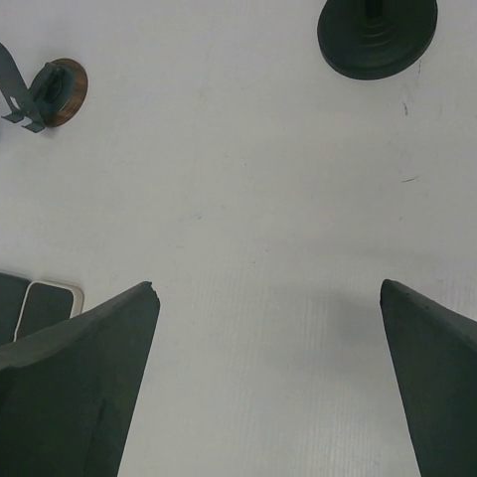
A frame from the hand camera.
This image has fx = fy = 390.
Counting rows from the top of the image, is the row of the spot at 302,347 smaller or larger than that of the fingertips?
Larger
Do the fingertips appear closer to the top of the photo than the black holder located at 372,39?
No
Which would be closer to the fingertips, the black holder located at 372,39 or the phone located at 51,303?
The black holder
